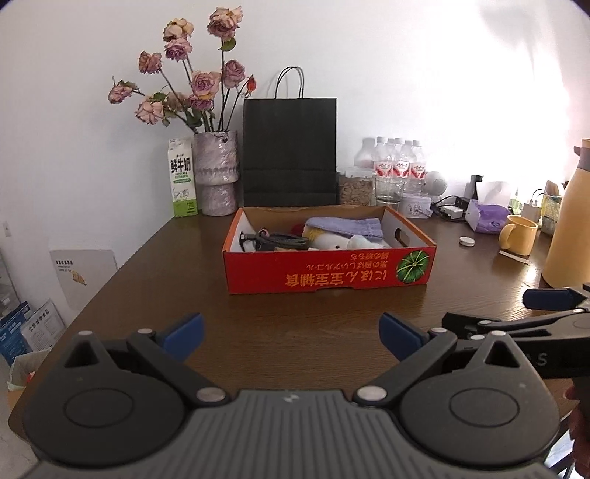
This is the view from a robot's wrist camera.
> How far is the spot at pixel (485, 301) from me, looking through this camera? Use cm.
36.6 cm
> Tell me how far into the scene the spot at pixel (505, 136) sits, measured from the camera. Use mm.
768 mm
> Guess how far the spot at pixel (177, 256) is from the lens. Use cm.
53.0 cm
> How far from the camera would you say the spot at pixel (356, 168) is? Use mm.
795 mm
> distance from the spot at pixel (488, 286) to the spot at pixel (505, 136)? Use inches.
30.7 in
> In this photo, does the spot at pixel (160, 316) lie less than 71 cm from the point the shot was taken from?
Yes
